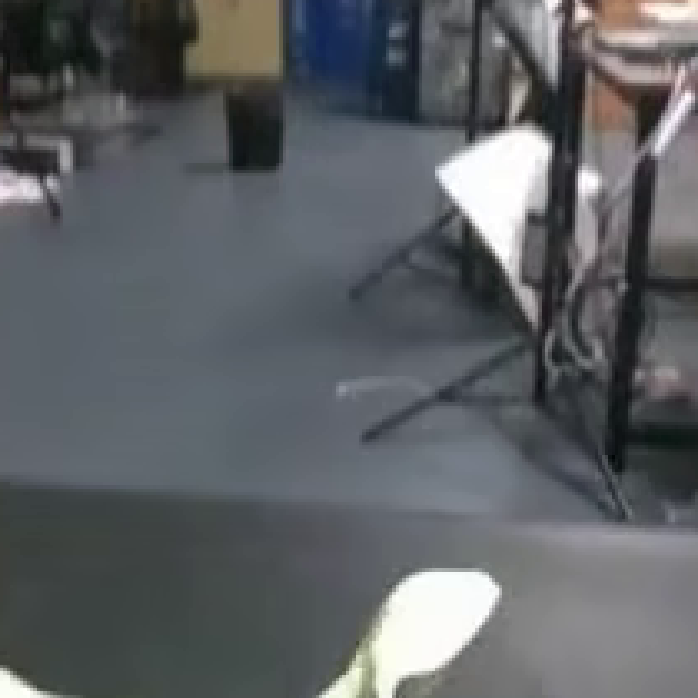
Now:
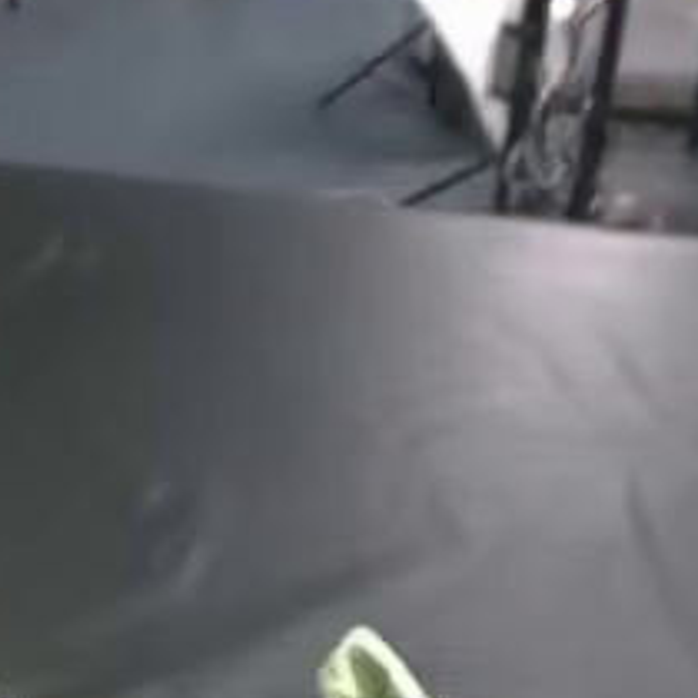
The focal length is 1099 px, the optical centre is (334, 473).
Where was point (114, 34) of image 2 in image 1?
[153, 237]
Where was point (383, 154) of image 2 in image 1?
[419, 338]
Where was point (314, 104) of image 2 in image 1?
[348, 293]
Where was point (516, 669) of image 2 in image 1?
out of view
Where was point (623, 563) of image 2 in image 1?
out of view
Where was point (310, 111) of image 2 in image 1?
[345, 300]
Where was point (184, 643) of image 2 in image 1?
out of view
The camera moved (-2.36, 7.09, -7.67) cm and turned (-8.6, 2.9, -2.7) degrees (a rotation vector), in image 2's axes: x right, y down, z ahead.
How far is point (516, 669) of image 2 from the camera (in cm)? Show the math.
Same point in image 1: out of view, so can't triangulate
Depth ≈ 25.6 cm
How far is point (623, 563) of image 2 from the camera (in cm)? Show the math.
Same point in image 1: out of view, so can't triangulate
Depth ≈ 29.0 cm
